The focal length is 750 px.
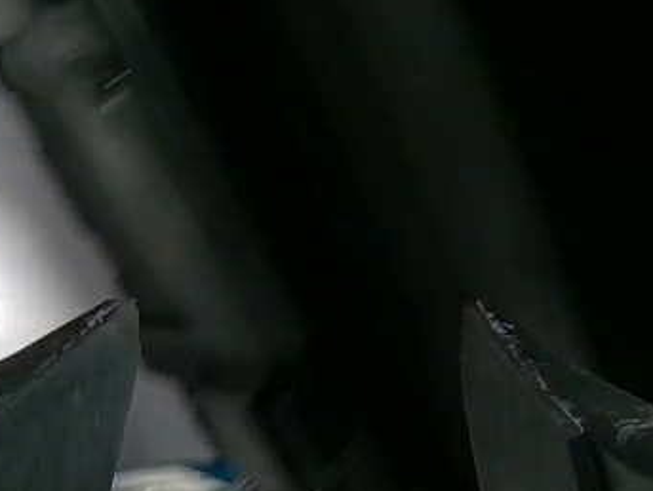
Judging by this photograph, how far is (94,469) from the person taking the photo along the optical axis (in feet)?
0.40

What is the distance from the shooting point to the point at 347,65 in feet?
0.54

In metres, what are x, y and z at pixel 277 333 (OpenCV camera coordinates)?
(-0.012, 0.021, 0.175)

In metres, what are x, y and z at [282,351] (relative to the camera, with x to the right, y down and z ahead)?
(-0.010, 0.025, 0.176)

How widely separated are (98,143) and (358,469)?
10.2 cm

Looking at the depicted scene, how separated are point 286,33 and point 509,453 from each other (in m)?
0.10

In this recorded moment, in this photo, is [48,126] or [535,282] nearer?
[48,126]

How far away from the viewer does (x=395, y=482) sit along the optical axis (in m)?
0.20

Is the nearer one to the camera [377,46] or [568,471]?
[568,471]

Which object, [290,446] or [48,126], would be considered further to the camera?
[290,446]

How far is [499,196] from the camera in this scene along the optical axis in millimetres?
176

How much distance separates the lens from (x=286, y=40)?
6.39 inches

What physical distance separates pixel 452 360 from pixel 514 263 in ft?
0.10

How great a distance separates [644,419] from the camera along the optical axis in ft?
0.28

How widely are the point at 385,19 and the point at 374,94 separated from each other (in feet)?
0.05

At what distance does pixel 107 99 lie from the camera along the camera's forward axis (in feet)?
0.49

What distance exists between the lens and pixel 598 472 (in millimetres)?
73

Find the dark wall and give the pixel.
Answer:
(490, 58)
